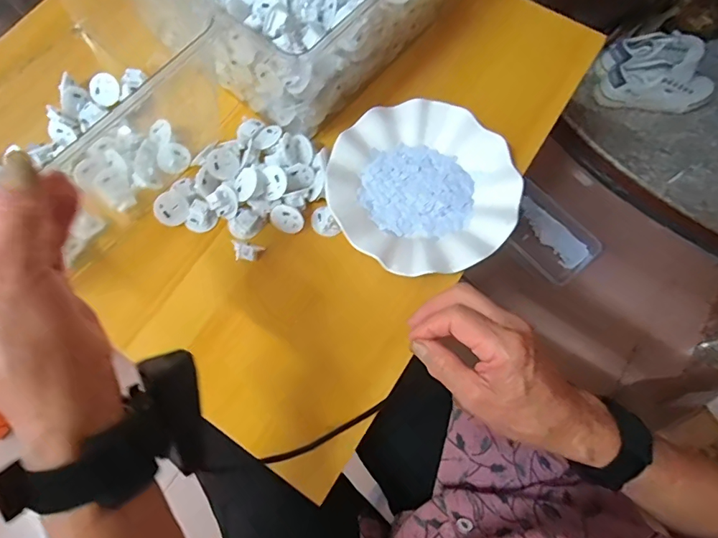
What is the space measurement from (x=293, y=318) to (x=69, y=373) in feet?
0.789

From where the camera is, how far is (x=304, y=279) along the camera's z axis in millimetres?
431

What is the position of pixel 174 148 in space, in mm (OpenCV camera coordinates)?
(-186, -121, 433)

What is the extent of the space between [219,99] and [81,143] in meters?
0.151

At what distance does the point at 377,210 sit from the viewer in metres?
0.446

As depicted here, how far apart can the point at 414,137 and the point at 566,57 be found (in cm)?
21.0

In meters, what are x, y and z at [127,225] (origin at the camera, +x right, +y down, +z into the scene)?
(-0.230, -0.043, 0.421)

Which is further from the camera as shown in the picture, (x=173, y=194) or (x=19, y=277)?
(x=173, y=194)

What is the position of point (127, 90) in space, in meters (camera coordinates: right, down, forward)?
(-0.250, -0.192, 0.459)

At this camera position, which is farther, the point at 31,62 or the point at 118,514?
the point at 31,62

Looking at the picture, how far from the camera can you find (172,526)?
238 mm

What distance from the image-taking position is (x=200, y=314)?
40.9 cm

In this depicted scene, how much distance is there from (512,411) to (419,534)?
0.161 meters

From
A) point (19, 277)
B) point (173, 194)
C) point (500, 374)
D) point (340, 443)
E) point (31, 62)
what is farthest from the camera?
point (31, 62)

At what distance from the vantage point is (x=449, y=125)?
0.480m

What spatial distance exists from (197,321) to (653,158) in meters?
1.069

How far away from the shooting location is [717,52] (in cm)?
114.0

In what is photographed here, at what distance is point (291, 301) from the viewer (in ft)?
1.392

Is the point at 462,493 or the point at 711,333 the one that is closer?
the point at 462,493

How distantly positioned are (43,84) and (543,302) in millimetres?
935

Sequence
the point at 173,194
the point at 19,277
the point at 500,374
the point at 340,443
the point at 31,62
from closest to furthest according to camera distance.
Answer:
the point at 19,277
the point at 500,374
the point at 340,443
the point at 173,194
the point at 31,62

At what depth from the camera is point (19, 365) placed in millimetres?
175

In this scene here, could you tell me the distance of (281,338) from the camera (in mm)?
411
